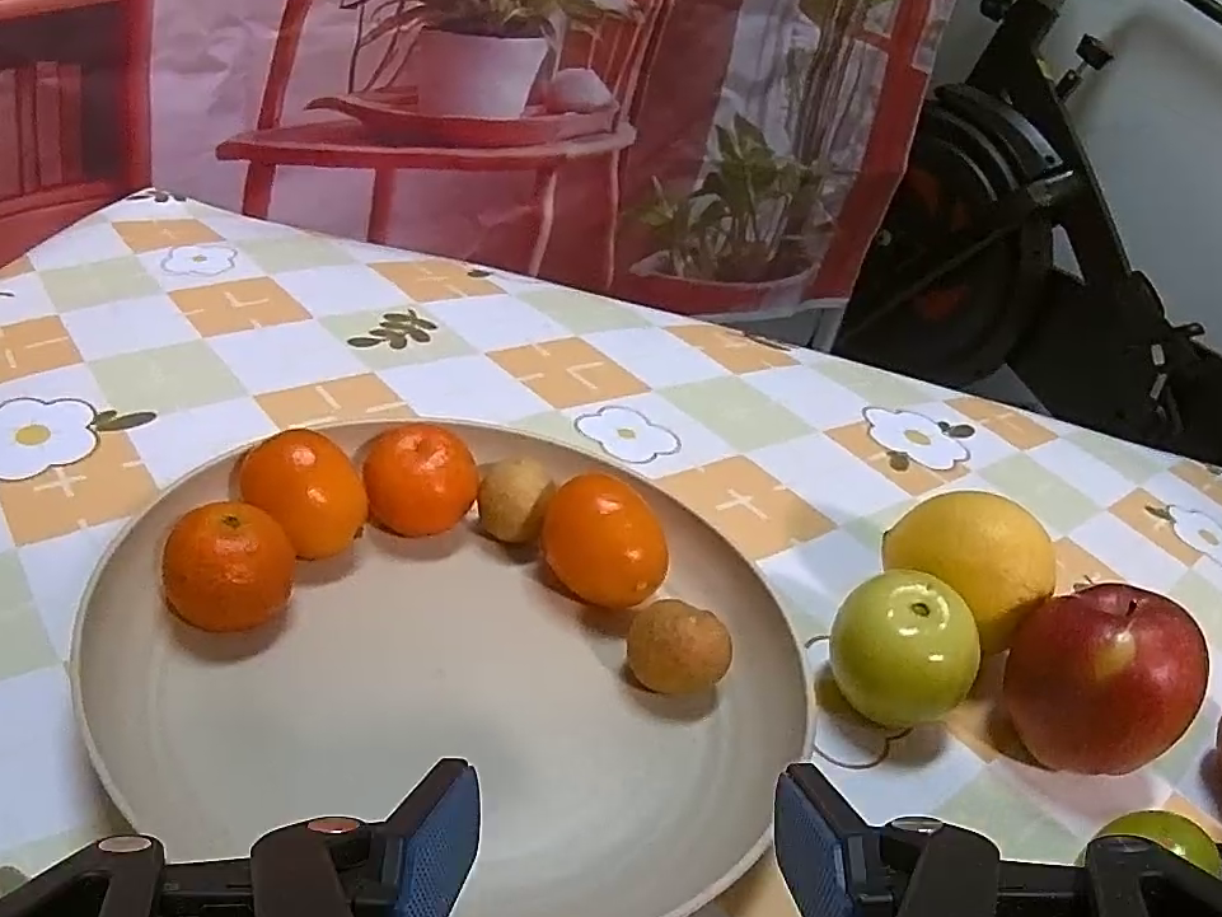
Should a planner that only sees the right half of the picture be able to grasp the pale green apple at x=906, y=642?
yes
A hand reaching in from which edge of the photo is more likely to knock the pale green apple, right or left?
right
